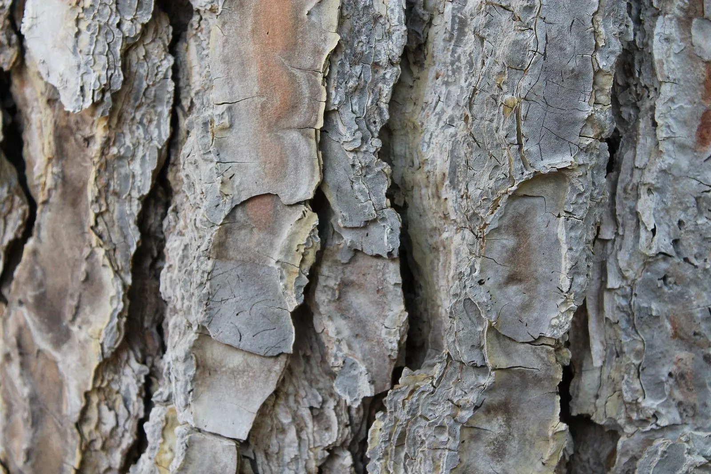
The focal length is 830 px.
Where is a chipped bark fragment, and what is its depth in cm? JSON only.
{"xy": [360, 320], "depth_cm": 33.3}
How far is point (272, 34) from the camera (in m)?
0.32
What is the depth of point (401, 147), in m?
0.34
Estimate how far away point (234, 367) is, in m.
0.33
